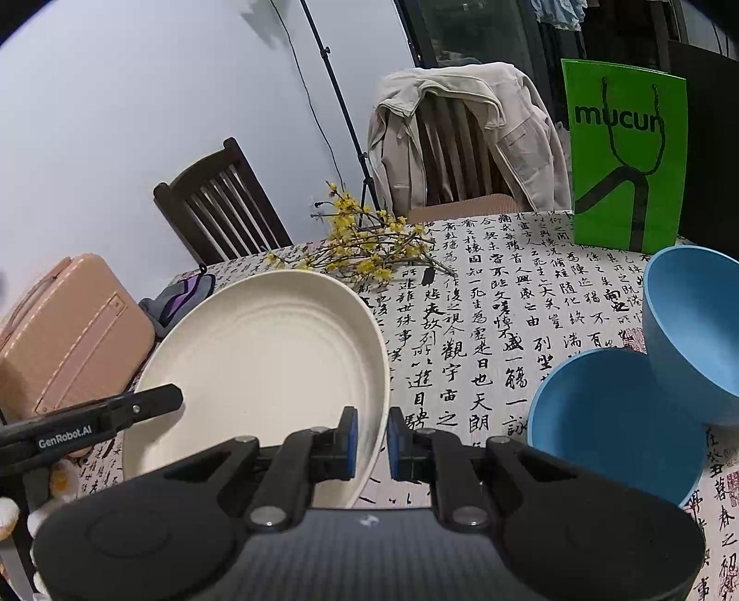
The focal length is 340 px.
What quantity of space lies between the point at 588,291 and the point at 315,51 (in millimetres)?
1585

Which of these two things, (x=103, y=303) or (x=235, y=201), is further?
(x=235, y=201)

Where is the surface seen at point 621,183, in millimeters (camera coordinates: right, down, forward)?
(340, -204, 340)

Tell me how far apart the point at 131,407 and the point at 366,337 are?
150 millimetres

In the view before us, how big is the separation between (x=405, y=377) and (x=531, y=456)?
0.979 feet

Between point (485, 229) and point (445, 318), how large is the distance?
21.7 centimetres

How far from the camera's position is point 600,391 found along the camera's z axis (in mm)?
248

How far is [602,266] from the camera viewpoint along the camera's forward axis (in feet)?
1.304

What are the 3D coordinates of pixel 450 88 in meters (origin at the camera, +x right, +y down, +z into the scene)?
(0.251, -0.773, 0.861)

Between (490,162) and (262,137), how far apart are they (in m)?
0.895

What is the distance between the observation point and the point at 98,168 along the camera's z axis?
0.558 m

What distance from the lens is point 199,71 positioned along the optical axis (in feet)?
2.679

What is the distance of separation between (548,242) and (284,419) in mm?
469

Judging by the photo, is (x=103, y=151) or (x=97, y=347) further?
(x=103, y=151)

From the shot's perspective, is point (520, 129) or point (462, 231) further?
point (520, 129)

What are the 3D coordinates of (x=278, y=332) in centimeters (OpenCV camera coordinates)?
(-5.8, -0.1, 21.4)

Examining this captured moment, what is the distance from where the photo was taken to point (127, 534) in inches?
1.58

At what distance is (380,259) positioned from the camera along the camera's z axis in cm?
48.6

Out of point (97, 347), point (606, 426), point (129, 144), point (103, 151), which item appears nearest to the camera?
point (606, 426)

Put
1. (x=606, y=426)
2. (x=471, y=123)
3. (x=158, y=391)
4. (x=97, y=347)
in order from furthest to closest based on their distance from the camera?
(x=471, y=123), (x=97, y=347), (x=606, y=426), (x=158, y=391)

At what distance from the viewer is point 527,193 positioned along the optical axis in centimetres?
98.2

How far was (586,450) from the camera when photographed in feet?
0.814

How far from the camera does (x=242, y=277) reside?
0.666m
